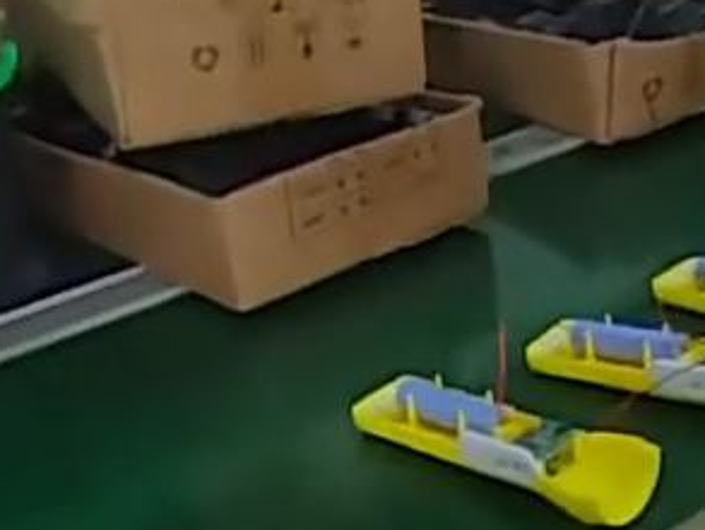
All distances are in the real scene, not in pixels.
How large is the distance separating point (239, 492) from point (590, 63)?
0.40 meters

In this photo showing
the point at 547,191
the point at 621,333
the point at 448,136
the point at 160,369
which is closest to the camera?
the point at 621,333

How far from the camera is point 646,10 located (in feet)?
3.25

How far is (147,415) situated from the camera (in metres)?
0.76

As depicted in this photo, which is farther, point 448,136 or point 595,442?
point 448,136

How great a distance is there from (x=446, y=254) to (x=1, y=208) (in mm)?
286

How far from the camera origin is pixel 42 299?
0.85 metres

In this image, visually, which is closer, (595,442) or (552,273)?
(595,442)

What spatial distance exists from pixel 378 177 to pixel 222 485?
211 mm

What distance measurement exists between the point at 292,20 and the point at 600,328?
252mm

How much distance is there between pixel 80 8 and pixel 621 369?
0.35 metres

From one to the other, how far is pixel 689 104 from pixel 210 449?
45.9 cm

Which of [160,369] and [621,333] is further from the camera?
[160,369]

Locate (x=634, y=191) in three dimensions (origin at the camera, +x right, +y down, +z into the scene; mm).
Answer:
(205, -54, 991)

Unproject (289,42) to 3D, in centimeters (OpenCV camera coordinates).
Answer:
(-3.6, -12.8, 79.4)

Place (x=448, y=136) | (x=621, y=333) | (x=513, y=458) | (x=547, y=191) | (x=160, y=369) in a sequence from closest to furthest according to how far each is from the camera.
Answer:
(x=513, y=458)
(x=621, y=333)
(x=160, y=369)
(x=448, y=136)
(x=547, y=191)

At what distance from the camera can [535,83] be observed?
0.98 m

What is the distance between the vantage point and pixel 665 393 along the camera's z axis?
678 mm

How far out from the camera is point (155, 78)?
2.621ft

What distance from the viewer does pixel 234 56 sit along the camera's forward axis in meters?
0.79

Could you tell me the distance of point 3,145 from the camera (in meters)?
0.92

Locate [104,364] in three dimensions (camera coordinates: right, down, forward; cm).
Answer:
(-13.7, 5.5, 77.8)

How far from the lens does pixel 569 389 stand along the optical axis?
2.318 feet
